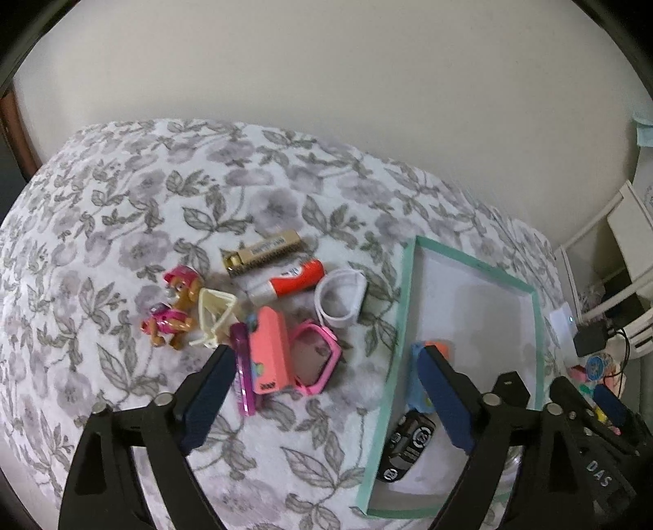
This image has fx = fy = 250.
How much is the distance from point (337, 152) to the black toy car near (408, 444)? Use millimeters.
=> About 392 millimeters
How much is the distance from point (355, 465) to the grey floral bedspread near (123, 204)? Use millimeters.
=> About 421 millimeters
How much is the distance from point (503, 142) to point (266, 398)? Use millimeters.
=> About 504 millimeters
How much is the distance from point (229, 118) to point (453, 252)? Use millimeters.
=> About 448 millimeters
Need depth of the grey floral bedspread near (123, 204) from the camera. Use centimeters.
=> About 25.5 centimeters
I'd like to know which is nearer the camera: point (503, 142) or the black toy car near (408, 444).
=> The black toy car near (408, 444)
